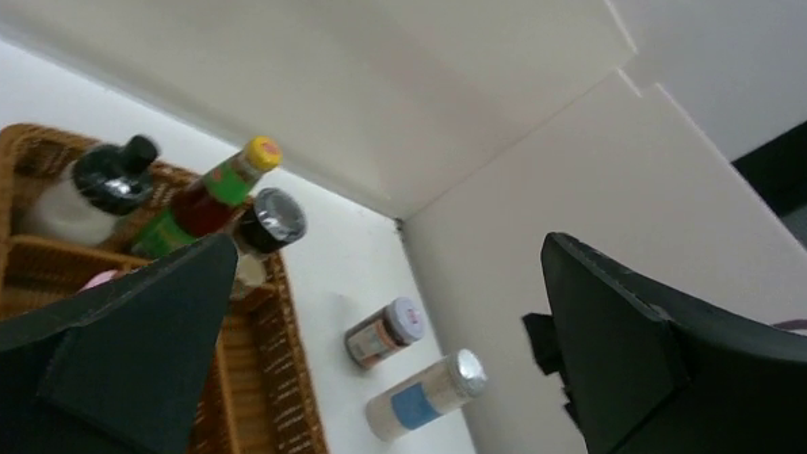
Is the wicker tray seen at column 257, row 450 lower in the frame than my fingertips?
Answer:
yes
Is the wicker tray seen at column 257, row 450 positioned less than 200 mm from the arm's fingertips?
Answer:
no
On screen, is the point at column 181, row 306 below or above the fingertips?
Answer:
below
